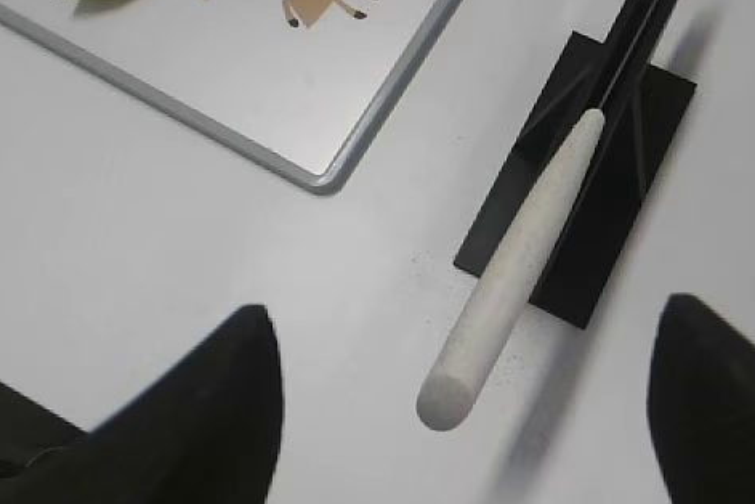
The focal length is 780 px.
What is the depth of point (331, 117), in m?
0.445
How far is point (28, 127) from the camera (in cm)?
45.0
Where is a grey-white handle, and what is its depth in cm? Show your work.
Pixel: (470, 352)
Opposite edges: (430, 427), (598, 112)
Apparent size = √((598 - 430)² + (427 - 112)²) = 357 px
True size ≈ 13.2 cm
Distance from the camera = focal length × true size / apparent size = 780 × 13.2 / 357 = 28.8 cm
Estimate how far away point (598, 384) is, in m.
0.406
